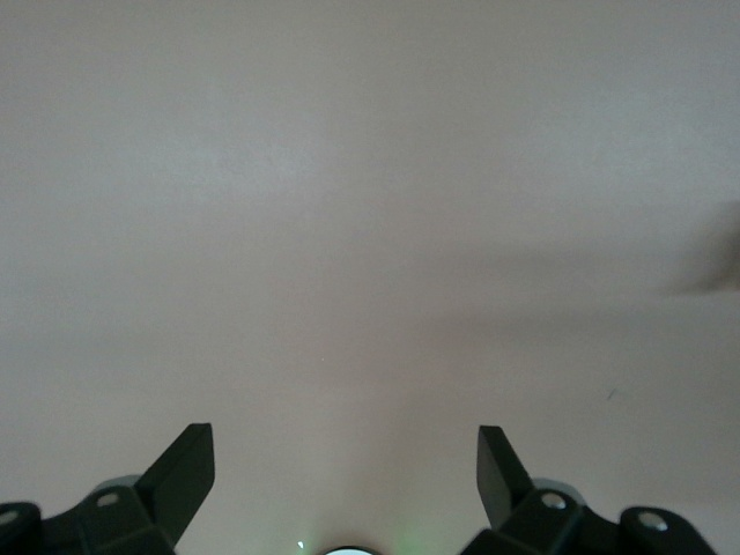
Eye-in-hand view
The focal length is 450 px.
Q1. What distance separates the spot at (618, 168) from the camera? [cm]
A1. ~57.6 centimeters

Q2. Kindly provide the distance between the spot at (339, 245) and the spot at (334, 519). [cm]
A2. ~41.5 centimeters

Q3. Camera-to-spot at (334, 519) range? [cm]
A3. ~67.4 centimeters

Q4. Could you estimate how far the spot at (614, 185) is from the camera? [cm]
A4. ~58.0 centimeters

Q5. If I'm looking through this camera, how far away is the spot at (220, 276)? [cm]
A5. ~61.1 centimeters

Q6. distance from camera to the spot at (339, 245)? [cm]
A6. ~60.0 centimeters

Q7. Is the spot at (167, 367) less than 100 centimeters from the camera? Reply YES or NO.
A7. YES

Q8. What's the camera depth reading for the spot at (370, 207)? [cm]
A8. ~59.1 centimeters

